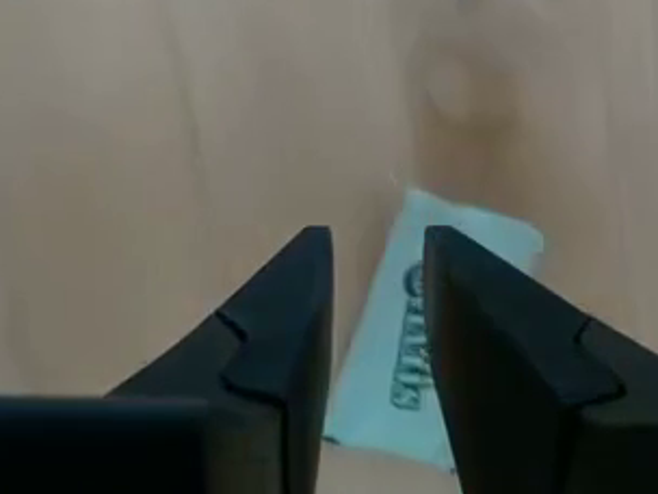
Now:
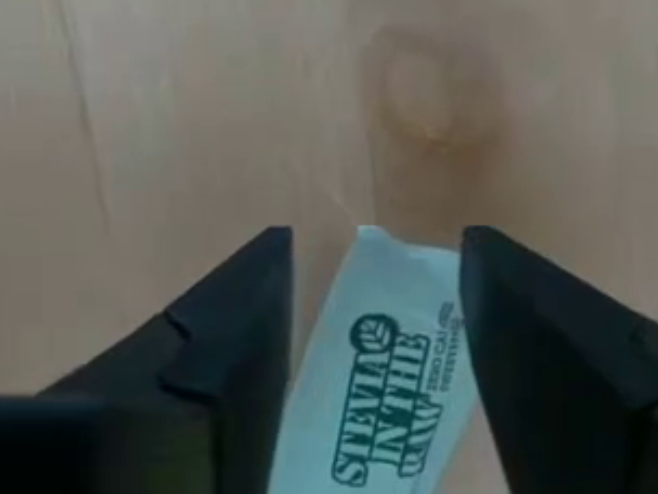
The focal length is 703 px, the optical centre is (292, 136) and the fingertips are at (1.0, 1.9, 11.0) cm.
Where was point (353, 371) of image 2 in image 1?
[407, 313]
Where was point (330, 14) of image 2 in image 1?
[379, 27]
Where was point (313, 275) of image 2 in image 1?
[372, 236]
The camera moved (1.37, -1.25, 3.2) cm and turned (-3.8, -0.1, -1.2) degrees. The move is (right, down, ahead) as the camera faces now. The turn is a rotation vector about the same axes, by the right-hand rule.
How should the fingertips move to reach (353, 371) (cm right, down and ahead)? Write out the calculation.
Same point in image 1: (407, 313)
Lens distortion: small
Corrected for the turn = (407, 313) rotated by (3.8, 0.1, 1.2) degrees = (403, 267)
Parallax in y = 267 − 371 = -104 px
Pixels from centre = 267 − 136 = 131 px
Depth = (focal length × move down − pixels from centre × move ahead) ÷ parallax = (703 × (-1.25) − 131 × 3.2) ÷ (-104) = (-878.75 − 419.2) ÷ (-104) = -1297.95 ÷ (-104) = 12.5 cm
Right of the camera = (x − centre x) × depth ÷ focal length = (353 − 292) × 12.5 ÷ 703 = 1.1 cm
Down from the camera = (y − centre y) × depth ÷ focal length = (371 − 136) × 12.5 ÷ 703 = 4.2 cm
From the fingertips = (right, down, depth) − fingertips = (1.1, 4.2, 12.5) − (1.0, 1.9, 11.0) = (0.1, 2.3, 1.5) cm
Would the fingertips close on that exact spot? no
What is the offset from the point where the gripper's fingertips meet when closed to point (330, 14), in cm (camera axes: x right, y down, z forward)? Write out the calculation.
Same point in image 1: (379, 27)
Lens distortion: small
Corrected for the turn = (379, 27) rotated by (3.8, 0.1, 1.2) degrees = (384, -19)
Parallax in x = 384 − 330 = 54 px
Pixels from centre = 384 − 292 = 92 px
Depth = (focal length × move right − pixels from centre × move ahead) ÷ parallax = (703 × 1.37 − 92 × 3.2) ÷ 54 = (963.11 − 294.4) ÷ 54 = 668.71 ÷ 54 = 12.4 cm
Right of the camera = (x − centre x) × depth ÷ focal length = (330 − 292) × 12.4 ÷ 703 = 0.7 cm
Down from the camera = (y − centre y) × depth ÷ focal length = (14 − 136) × 12.4 ÷ 703 = -2.2 cm
From the fingertips = (right, down, depth) − fingertips = (0.7, -2.2, 12.4) − (1.0, 1.9, 11.0) = (-0.3, -4.1, 1.4) cm
Would the fingertips close on that exact spot? no
